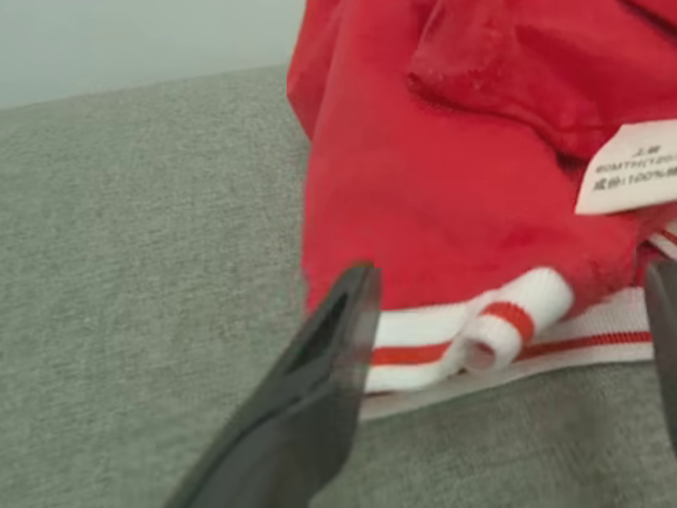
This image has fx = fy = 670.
1. Between the spot at pixel column 535, row 105 and the garment at column 587, row 44, how far is it in centimeters? Answer in a sentence.
I get 1.5 centimeters.
2. What's the camera depth reading for the garment at column 587, row 44 in centimeters? Tell me briefly.
Depth: 11.6 centimeters.
3. Find the depth of the spot at pixel column 236, row 114. I need it in centimeters. Tell me briefly.
Somewhere near 22.8 centimeters.
